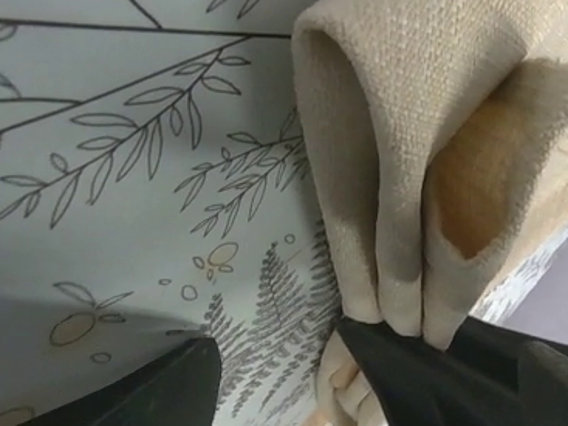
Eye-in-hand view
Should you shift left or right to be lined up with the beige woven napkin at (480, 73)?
right
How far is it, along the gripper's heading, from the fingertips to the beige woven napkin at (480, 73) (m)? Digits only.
0.018
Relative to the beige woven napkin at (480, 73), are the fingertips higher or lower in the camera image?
lower
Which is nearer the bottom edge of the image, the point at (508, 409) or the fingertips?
the point at (508, 409)
